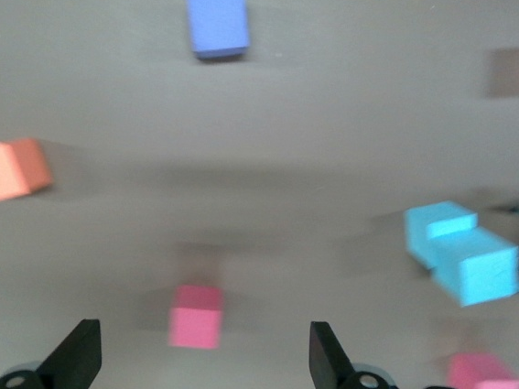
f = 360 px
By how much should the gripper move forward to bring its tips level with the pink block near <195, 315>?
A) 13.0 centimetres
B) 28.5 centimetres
B
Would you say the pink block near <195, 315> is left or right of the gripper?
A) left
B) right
A
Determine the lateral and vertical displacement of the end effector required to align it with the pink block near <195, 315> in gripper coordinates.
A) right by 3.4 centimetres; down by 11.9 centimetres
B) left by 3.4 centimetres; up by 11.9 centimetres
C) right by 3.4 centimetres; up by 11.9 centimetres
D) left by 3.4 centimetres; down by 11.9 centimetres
D
